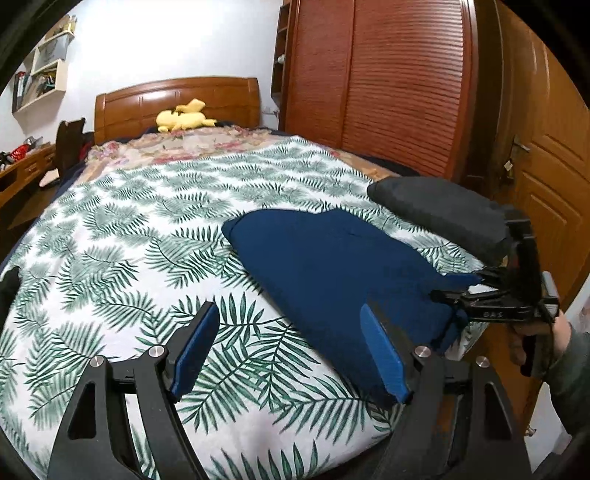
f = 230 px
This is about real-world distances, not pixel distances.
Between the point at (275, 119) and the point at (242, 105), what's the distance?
~39.3 cm
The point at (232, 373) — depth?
~19.0 cm
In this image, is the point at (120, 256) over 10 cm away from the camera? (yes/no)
yes
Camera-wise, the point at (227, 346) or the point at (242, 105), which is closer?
the point at (227, 346)
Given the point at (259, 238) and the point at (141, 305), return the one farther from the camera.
the point at (259, 238)
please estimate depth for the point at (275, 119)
~192.1 cm
